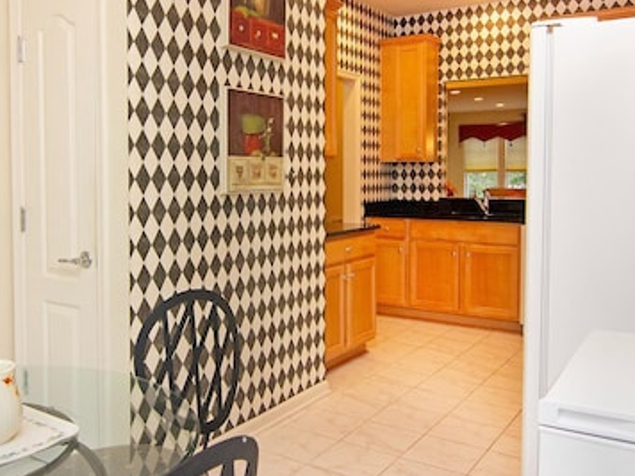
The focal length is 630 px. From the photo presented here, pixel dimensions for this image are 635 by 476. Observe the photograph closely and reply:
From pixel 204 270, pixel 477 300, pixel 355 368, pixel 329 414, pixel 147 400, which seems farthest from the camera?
pixel 477 300

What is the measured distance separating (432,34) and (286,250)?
3.43m

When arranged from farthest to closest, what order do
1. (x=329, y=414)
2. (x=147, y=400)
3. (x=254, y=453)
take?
(x=329, y=414) → (x=147, y=400) → (x=254, y=453)

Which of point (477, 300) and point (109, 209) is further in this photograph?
point (477, 300)

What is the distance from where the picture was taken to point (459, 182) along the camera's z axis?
6.05m

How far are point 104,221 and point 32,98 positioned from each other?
0.70 m

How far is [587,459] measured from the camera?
1.30 meters

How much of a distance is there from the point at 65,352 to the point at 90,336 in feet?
0.63

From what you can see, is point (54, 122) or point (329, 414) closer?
point (54, 122)

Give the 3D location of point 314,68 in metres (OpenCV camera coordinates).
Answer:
(-0.02, -0.94, 3.48)

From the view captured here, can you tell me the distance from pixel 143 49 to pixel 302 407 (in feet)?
6.87

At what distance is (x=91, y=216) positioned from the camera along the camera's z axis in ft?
7.95

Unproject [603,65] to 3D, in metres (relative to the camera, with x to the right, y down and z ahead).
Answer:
(0.95, -0.59, 2.21)

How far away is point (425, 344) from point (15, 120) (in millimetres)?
3436

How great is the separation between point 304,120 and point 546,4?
10.2ft

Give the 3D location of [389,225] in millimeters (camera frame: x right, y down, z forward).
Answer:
(621, -119, 5692)

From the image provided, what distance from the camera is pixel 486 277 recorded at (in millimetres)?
5380

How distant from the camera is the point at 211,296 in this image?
2089 millimetres

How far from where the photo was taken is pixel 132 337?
2.41 m

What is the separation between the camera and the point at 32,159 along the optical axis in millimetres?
2599

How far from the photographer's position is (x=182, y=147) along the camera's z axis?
260 centimetres

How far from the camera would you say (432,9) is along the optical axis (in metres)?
5.84

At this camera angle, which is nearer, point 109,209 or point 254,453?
point 254,453
